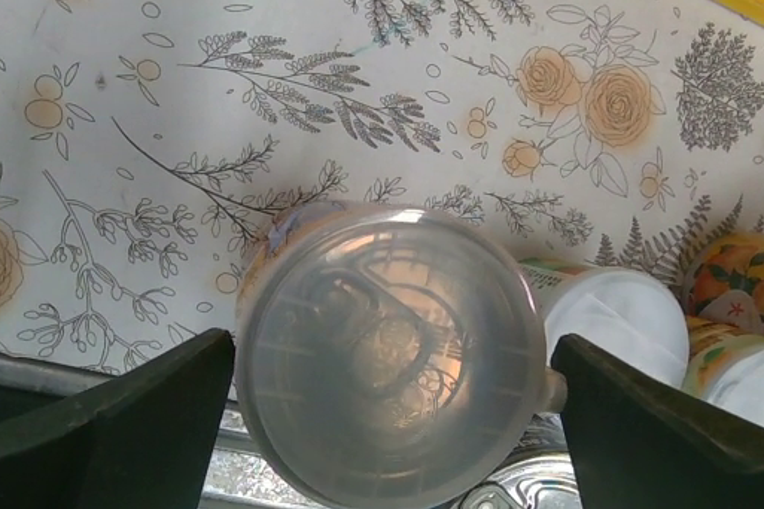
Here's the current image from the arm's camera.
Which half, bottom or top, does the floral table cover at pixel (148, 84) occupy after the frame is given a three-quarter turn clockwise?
bottom
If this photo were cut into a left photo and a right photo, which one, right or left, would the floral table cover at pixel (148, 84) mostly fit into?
left
